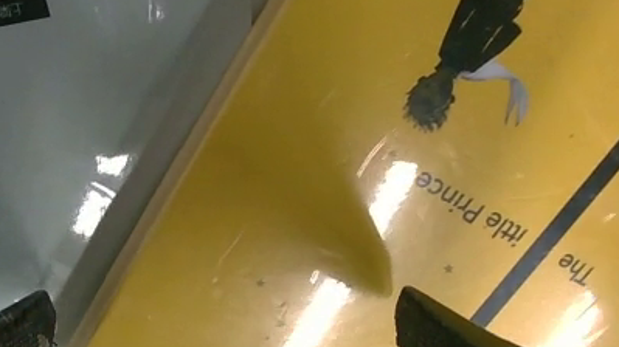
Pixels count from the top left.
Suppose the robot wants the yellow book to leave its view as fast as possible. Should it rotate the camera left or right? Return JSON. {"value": "left"}
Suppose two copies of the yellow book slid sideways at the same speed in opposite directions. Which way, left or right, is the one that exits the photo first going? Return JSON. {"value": "right"}
